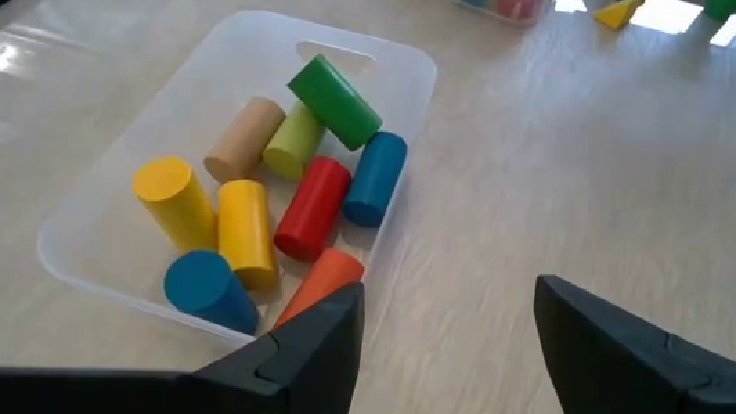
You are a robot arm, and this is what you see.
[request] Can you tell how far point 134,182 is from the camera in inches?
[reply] approximately 9.2 inches
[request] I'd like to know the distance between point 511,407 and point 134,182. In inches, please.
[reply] approximately 9.1 inches
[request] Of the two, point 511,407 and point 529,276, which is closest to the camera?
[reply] point 511,407
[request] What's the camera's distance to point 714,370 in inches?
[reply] approximately 2.2 inches
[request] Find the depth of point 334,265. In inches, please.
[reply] approximately 9.6 inches
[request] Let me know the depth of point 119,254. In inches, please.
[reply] approximately 11.2 inches
